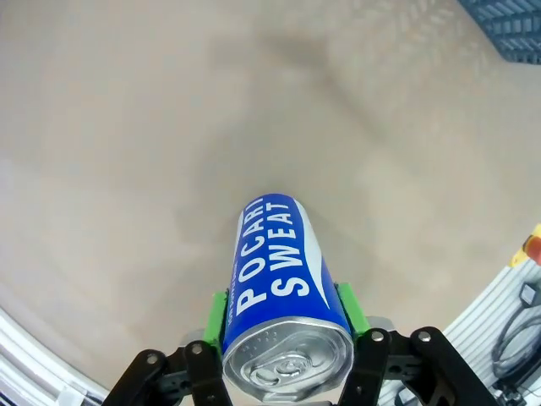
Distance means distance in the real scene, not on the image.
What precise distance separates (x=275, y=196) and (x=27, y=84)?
22.4 cm

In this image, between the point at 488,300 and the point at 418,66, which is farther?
the point at 488,300

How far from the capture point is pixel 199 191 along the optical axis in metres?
0.219

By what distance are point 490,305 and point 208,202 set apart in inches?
21.41

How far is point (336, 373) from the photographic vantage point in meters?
0.107

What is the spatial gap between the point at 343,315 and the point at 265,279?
0.033 meters

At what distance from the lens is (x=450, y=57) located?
0.192 metres

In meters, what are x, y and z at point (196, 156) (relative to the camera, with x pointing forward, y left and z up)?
(0.210, 0.052, 0.036)

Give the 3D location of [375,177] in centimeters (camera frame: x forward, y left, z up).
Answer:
(22.2, -7.9, 2.3)

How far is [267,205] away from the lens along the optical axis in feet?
0.611

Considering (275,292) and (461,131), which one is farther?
(461,131)

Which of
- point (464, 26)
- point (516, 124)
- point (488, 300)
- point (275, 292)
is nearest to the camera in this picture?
point (275, 292)

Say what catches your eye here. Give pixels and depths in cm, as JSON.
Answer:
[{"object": "can", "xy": [283, 279], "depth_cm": 11.6}]

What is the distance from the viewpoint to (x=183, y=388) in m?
0.093

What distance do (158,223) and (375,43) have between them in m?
0.209

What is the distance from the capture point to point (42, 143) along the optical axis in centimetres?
19.7

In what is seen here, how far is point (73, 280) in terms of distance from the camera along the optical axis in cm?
23.9

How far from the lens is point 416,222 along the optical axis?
23.6cm
